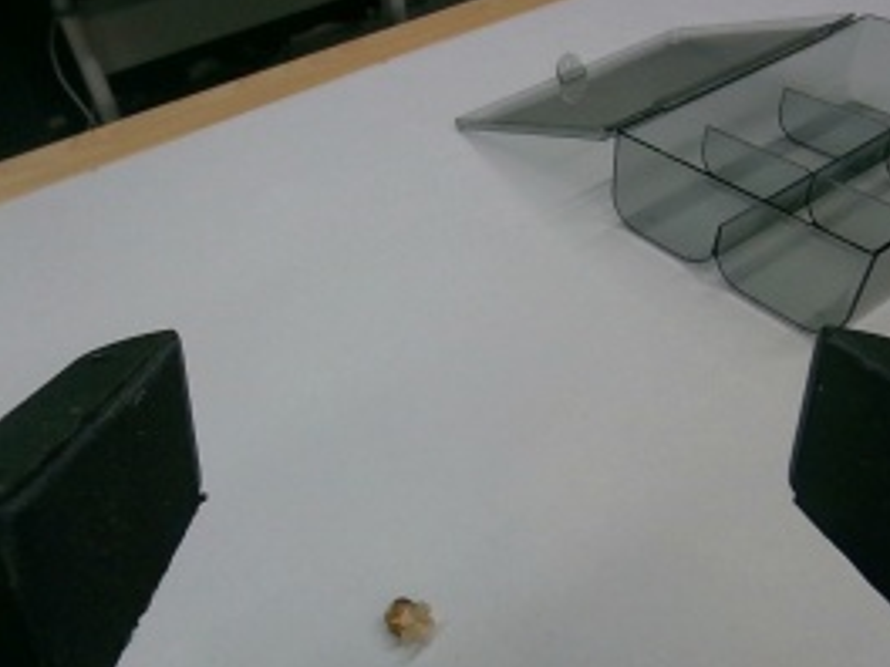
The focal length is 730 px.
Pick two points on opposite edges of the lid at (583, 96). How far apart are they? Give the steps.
Actual size: about 18.6 cm
Edges: (459, 124), (808, 46)
Apparent size = sqrt((808 - 459)^2 + (124 - 46)^2) = 358 px
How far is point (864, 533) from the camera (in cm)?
9.0
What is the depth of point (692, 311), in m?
0.303
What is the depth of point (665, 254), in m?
0.332
